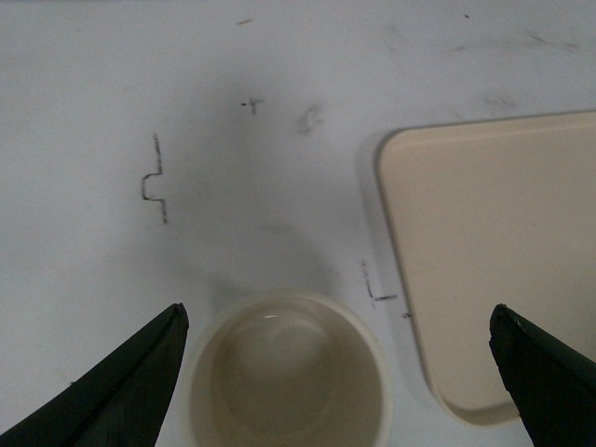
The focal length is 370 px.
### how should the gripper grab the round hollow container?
pinch it gently by the rim

### The spot located at (290, 373) from the spot located at (503, 262), distance in mm? No need to be exact.
179

### For this image, determine the depth of the surface at (443, 143). (in mm) No need to be exact.
299

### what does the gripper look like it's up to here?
It seems to be positioned over the table to pick up the round beige cup or bowl.

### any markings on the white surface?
dark angular pen-like lines and some smudges

